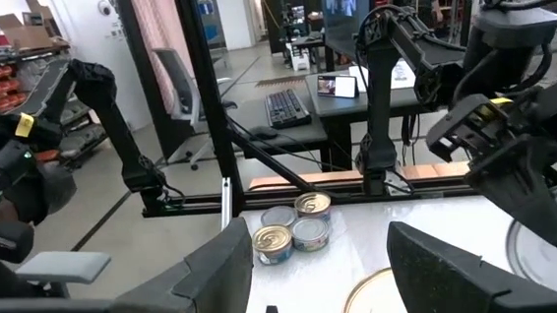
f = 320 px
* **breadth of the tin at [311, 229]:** 78 millimeters.
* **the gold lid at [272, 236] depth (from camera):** 690 millimeters.
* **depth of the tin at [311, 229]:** 710 millimeters.
